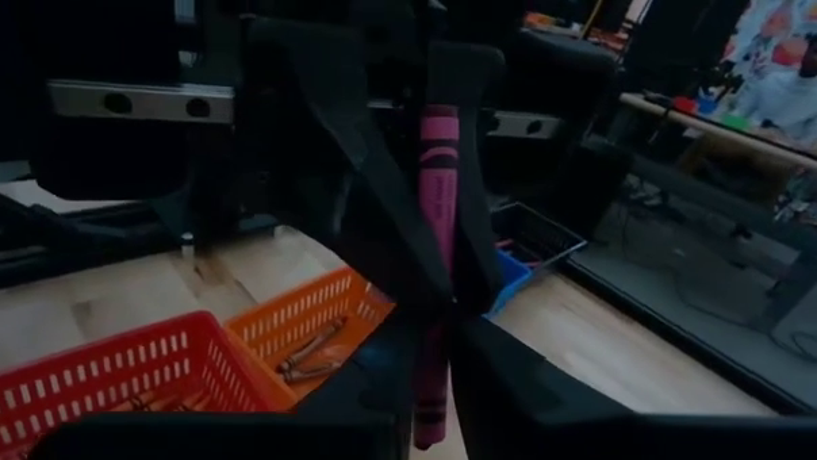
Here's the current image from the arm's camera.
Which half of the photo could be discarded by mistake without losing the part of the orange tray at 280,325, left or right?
right

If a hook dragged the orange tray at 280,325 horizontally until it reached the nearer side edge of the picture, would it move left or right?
left

